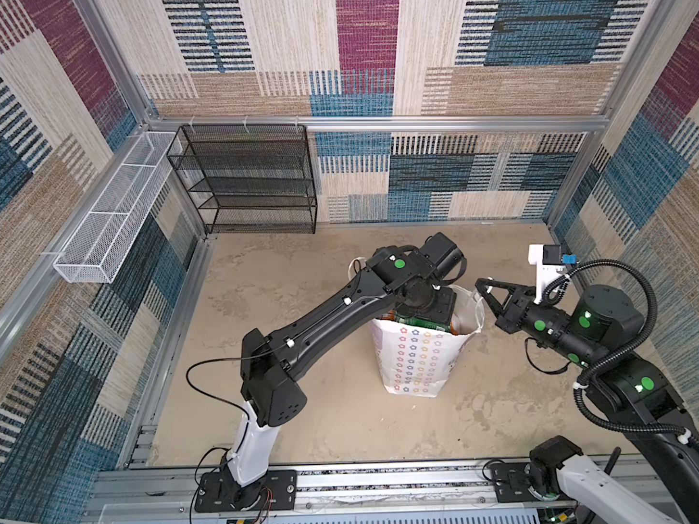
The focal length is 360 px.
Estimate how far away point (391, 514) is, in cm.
72.8
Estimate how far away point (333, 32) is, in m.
0.81
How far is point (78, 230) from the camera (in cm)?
68.7
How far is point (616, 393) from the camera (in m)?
0.46
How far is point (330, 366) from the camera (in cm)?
92.5
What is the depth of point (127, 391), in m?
0.86
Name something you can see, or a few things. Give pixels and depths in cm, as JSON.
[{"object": "white wire mesh basket", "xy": [95, 252], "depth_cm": 71.2}, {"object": "black wire shelf rack", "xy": [240, 178], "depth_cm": 112.6}]
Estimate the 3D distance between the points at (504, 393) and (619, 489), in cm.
31.6
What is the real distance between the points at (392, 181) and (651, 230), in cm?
68.3
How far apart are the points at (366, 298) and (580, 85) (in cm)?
85.8
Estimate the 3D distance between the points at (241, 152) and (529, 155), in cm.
85.4
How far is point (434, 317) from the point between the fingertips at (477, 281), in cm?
10.1
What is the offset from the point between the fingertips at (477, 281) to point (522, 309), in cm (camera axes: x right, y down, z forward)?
3.7, 3.5, -9.9
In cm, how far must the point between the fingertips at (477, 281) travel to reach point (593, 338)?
20.0
